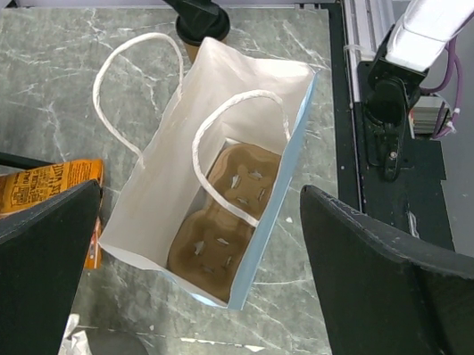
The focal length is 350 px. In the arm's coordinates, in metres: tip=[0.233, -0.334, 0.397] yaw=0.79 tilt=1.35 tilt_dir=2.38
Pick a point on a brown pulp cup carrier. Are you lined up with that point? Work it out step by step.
Brown pulp cup carrier: at (212, 239)
Spot straight below the gripper: (237, 286)
Offset right in the image ≈ -0.034 m
Offset up in the image ≈ 0.063 m
Image right, in the arm's axes = (cos(yaw), sin(yaw)) = (cos(0.79), sin(0.79)) = (0.704, 0.710)
Image up, in the arm's axes = (-sin(yaw), cos(yaw)) = (-0.710, 0.704)
Move = offset right × image right + offset up × image up = -0.034 × (0.704, 0.710) + 0.063 × (-0.710, 0.704) = (-0.069, 0.020) m
New position = tip + move = (0.233, -0.334) + (-0.069, 0.020) = (0.164, -0.314) m
Length of the move = √((-0.069)² + 0.020²) = 0.072 m
Lined up (within 0.02 m)? 0.072 ≥ 0.02, so no
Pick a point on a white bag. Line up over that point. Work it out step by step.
White bag: at (212, 101)
Spot straight below the gripper: (237, 286)
Offset right in the image ≈ -0.015 m
Offset up in the image ≈ 0.170 m
Image right, in the arm's axes = (cos(yaw), sin(yaw)) = (cos(0.79), sin(0.79)) = (0.704, 0.710)
Image up, in the arm's axes = (-sin(yaw), cos(yaw)) = (-0.710, 0.704)
Move = offset right × image right + offset up × image up = -0.015 × (0.704, 0.710) + 0.170 × (-0.710, 0.704) = (-0.131, 0.109) m
New position = tip + move = (0.233, -0.334) + (-0.131, 0.109) = (0.102, -0.225) m
Length of the move = √((-0.131)² + 0.109²) = 0.170 m
Lined up before moving (within 0.02 m)? 0.170 ≥ 0.02, so no
